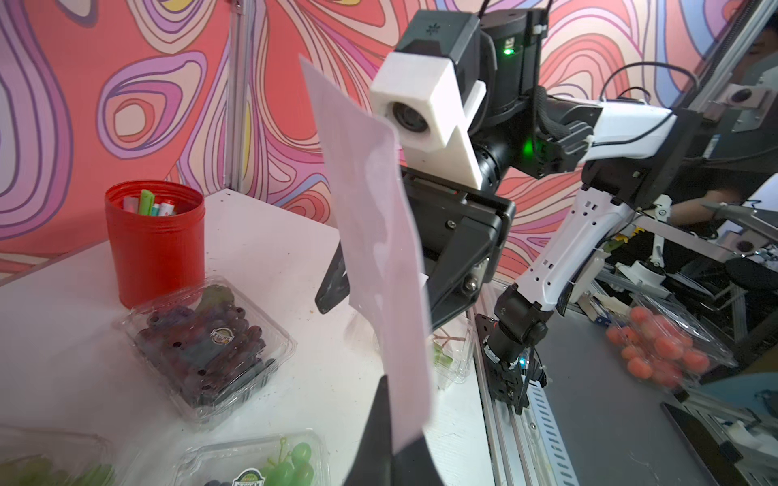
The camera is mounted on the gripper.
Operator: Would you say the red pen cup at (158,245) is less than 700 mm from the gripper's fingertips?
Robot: Yes.
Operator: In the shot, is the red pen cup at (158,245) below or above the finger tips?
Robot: Above.
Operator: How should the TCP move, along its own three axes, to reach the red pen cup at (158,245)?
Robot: Left 309 mm, then down 83 mm, then forward 256 mm.
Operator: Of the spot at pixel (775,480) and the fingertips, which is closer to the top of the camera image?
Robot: The fingertips.
